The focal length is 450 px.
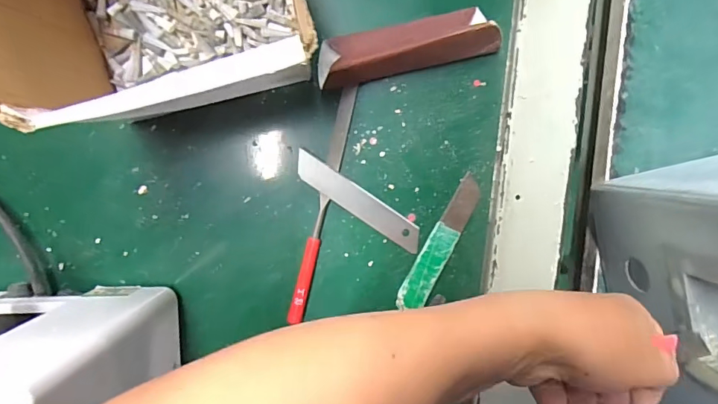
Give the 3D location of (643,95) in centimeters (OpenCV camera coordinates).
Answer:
(20.2, -7.6, 31.7)

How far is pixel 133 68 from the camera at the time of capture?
0.285 m

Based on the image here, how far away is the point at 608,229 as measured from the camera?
1.009 ft

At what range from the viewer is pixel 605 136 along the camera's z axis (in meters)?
0.327

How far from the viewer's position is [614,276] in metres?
0.314

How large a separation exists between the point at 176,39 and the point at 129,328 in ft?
0.580

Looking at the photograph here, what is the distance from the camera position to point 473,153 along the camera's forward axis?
0.309 m

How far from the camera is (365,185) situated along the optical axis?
308mm

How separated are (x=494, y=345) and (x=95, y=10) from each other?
0.297 metres

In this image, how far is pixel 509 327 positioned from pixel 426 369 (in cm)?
4.3

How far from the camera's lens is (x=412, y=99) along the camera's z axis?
304mm

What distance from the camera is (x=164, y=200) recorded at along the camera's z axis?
1.005ft

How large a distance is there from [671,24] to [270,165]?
297mm

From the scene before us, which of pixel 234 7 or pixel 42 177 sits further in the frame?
pixel 42 177

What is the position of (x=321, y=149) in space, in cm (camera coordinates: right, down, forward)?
(-2.5, -3.5, 30.3)

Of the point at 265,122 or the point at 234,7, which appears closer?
the point at 234,7

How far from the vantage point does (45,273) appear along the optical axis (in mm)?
304

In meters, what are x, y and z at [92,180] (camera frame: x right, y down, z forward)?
(-0.180, -0.015, 0.303)

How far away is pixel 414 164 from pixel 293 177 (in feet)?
0.275

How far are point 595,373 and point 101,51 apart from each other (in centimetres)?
32.8

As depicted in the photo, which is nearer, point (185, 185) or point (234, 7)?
point (234, 7)
